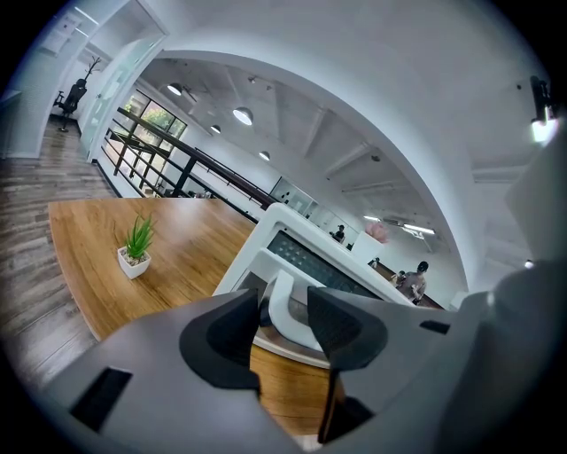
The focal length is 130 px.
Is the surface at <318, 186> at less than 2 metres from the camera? Nope
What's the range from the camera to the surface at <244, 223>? 0.89 metres
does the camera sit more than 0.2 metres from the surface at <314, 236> Nope
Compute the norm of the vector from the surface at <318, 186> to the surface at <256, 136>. 3.21 metres
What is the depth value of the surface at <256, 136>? 4.73 metres
